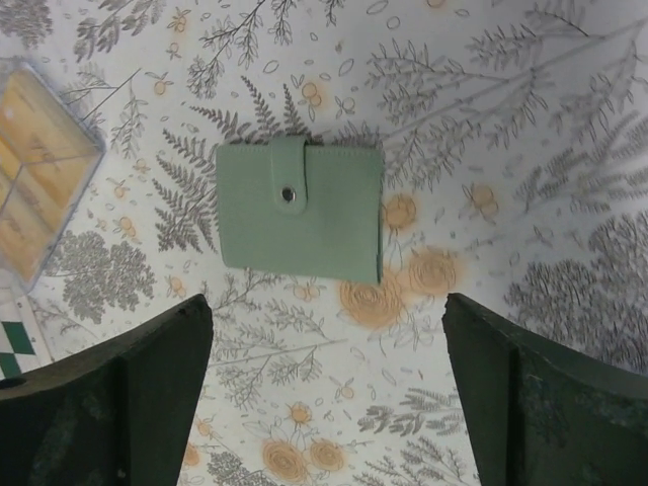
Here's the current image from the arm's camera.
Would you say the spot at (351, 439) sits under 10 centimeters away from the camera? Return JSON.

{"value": false}

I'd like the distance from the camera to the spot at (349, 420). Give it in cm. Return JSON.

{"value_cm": 30.5}

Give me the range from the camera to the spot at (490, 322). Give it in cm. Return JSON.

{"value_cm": 11.2}

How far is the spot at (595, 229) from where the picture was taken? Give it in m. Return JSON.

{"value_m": 0.207}

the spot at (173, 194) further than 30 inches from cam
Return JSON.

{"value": false}

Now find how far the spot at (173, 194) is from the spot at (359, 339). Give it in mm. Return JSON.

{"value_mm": 161}

